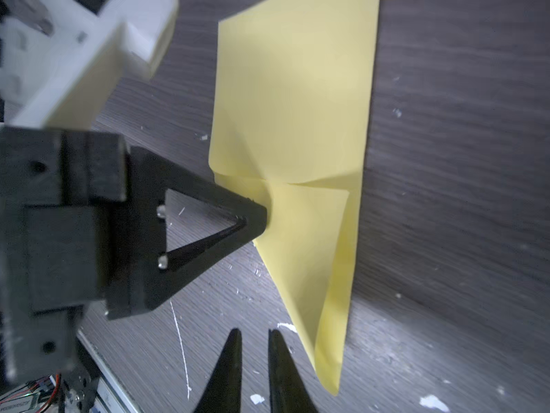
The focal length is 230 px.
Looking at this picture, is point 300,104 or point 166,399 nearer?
point 300,104

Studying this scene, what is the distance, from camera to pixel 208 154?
0.537 feet

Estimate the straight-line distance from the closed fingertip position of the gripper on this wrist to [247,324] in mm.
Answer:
72

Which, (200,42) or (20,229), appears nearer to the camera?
(20,229)

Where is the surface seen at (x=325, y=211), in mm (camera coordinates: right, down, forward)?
(28, 3, 132)

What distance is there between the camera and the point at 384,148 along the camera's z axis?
11.8 cm

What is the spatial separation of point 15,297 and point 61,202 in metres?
0.026

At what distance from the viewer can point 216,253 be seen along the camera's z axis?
0.405 ft

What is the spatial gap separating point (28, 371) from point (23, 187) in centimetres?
4.8

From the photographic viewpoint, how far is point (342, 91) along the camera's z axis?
0.124 metres

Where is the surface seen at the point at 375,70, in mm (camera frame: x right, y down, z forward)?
(49, -62, 118)

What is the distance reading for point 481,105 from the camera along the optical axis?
10.3 cm

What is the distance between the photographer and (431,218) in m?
0.113

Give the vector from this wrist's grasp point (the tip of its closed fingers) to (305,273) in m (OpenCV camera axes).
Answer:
(0.026, -0.014, 0.045)

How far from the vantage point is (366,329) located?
0.128 m

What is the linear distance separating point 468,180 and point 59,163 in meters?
0.151

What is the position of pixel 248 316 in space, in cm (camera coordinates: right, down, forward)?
(-1.9, 7.1, 15.9)

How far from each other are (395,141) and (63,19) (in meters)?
0.145

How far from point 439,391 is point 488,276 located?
5.7 centimetres

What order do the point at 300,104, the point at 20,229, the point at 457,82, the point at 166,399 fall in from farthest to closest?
the point at 166,399
the point at 300,104
the point at 457,82
the point at 20,229

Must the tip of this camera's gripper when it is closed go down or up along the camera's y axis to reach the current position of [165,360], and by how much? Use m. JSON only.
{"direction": "down", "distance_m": 0.078}

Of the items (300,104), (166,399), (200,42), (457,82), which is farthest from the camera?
(166,399)

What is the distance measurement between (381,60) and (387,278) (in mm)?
101

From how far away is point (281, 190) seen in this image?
0.467ft

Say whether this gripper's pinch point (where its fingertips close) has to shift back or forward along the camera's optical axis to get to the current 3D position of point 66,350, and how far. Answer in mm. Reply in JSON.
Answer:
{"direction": "back", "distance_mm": 30}

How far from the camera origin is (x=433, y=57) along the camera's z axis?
4.27 inches

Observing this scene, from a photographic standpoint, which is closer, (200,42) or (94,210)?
(94,210)
